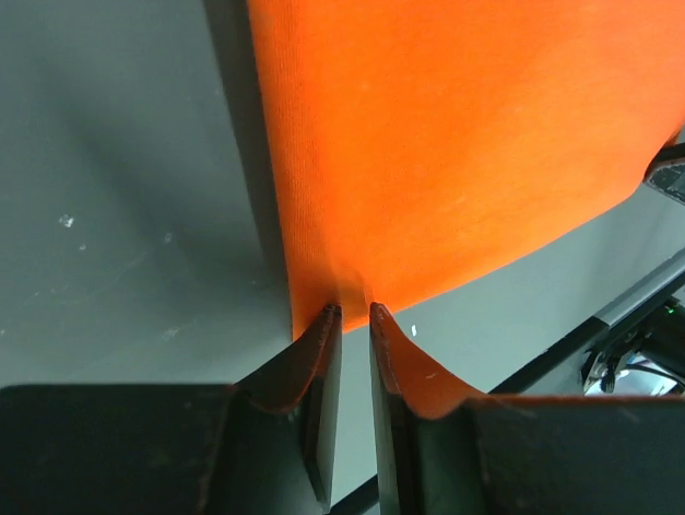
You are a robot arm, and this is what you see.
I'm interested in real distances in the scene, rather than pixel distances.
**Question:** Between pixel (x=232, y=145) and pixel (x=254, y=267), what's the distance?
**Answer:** 1.5 inches

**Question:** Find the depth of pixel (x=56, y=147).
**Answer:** 3.3 inches

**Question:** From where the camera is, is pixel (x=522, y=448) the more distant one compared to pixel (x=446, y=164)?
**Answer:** no

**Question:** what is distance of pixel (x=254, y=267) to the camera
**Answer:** 4.9 inches

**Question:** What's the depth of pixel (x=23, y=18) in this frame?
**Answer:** 2.8 inches

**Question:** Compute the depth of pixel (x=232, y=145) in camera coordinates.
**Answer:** 4.0 inches

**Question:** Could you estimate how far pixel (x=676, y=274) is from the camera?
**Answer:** 16.0 inches

